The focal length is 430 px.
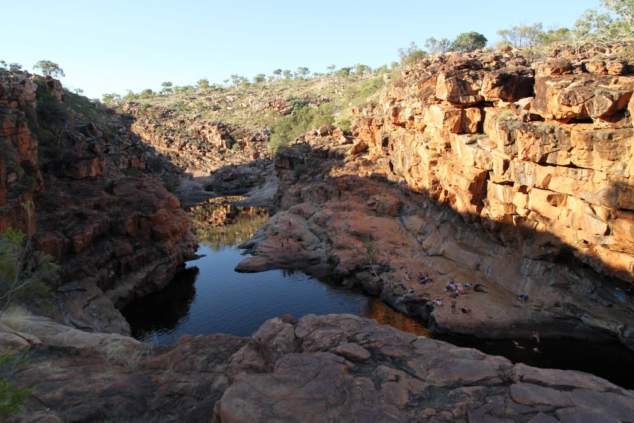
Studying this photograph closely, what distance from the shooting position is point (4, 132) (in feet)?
75.8

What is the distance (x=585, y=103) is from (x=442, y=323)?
12.7 meters

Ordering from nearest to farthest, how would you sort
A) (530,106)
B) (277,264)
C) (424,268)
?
(530,106) → (424,268) → (277,264)

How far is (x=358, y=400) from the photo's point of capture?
8211mm

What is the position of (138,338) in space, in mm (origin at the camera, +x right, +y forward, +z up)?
(-9681, 23098, -6875)

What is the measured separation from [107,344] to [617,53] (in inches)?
1179

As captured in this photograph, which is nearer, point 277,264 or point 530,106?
point 530,106

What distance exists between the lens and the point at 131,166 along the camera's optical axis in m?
39.2

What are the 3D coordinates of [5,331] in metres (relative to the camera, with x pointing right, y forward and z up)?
(-7.78, 10.66, -3.00)

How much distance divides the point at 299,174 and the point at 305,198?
26.7ft

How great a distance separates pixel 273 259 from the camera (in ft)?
116

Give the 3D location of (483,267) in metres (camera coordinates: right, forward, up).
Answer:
(10.17, 26.03, -3.42)

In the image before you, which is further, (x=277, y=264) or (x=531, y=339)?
(x=277, y=264)

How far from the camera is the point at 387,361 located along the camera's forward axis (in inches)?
375

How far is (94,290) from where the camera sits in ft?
78.6

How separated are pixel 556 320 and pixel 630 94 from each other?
441 inches

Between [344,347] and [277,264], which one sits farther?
[277,264]

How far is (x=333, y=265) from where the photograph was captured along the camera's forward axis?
1287 inches

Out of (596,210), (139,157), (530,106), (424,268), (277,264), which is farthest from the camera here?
(139,157)

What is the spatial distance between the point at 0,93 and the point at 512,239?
31361 mm

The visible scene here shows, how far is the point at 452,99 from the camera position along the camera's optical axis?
1102 inches

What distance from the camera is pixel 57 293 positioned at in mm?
22145

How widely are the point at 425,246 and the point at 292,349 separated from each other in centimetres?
2152
